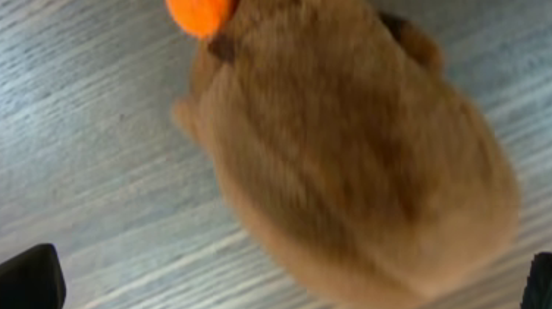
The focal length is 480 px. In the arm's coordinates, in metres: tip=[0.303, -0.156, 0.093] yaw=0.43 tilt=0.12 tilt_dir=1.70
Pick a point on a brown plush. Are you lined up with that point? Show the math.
Brown plush: pixel (363, 172)
Where the gripper would land: (297, 176)
Error right in the picture ≈ 0.019 m
Error up in the picture ≈ 0.001 m
Picture right, in the arm's axes = (cos(yaw), sin(yaw)) = (cos(0.43), sin(0.43)) = (0.909, 0.417)
Picture up, in the arm's axes = (-sin(yaw), cos(yaw)) = (-0.417, 0.909)
Move = error right · picture right + error up · picture up = 0.019 · (0.909, 0.417) + 0.001 · (-0.417, 0.909) = (0.017, 0.009) m
Target = tip + move = (0.303, -0.156) + (0.017, 0.009) = (0.320, -0.147) m
Distance to move = √(0.017² + 0.009²) = 0.019 m
Lined up (within 0.02 m)? 0.019 < 0.02, so yes
